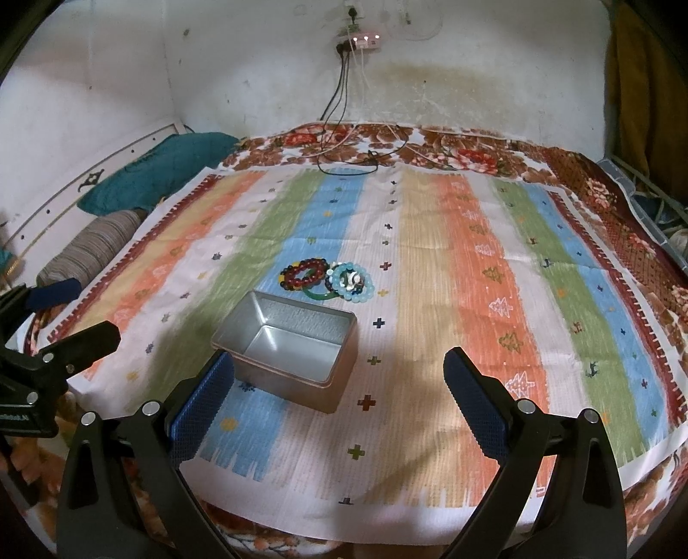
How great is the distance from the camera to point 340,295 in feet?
1.278

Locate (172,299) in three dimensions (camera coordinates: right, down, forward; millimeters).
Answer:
(-306, 32, 402)

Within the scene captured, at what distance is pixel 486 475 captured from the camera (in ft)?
0.593

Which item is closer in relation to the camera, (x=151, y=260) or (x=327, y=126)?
(x=151, y=260)

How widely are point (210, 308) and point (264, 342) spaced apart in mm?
124

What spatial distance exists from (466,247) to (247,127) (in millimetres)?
1120

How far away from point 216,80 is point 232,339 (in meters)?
1.266

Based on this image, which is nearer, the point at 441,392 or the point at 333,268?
the point at 441,392

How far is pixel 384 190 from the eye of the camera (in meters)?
0.638

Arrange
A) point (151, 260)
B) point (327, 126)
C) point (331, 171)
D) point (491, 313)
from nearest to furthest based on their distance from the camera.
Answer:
1. point (491, 313)
2. point (151, 260)
3. point (331, 171)
4. point (327, 126)

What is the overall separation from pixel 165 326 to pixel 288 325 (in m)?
0.218

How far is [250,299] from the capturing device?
32.0cm

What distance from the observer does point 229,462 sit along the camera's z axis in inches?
8.09

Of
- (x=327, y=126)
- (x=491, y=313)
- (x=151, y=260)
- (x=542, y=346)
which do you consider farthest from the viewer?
(x=327, y=126)

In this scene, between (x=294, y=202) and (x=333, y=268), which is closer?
(x=333, y=268)

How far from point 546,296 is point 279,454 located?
456 mm

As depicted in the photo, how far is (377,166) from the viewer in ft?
2.521

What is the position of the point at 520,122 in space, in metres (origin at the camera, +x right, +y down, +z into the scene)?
(0.730, -0.655, 0.763)

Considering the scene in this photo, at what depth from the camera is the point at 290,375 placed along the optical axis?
0.229 m

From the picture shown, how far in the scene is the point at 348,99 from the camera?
2.925 feet

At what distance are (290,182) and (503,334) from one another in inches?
26.06

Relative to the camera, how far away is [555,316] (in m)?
0.320

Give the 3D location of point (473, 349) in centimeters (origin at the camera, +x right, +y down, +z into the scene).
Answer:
(16.7, 8.8, 30.2)
